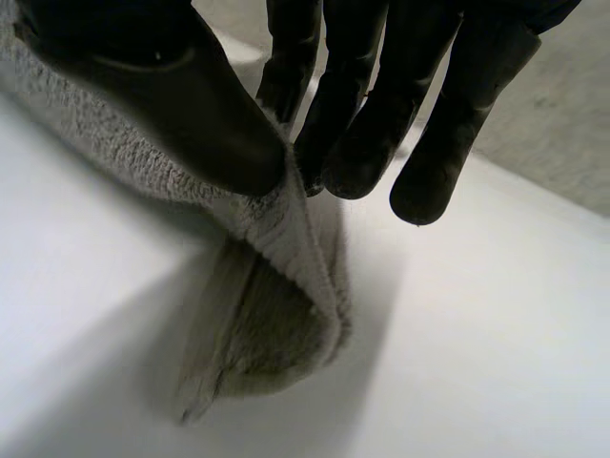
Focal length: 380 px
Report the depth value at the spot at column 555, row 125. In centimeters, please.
About 55.4 centimeters
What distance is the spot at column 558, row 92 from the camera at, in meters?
About 0.537 meters
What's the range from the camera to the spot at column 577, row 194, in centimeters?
About 58.0 centimeters
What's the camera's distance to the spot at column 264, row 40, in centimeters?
About 66.0 centimeters
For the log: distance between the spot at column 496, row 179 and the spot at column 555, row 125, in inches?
About 5.6 inches
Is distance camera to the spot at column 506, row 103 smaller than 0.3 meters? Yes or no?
No
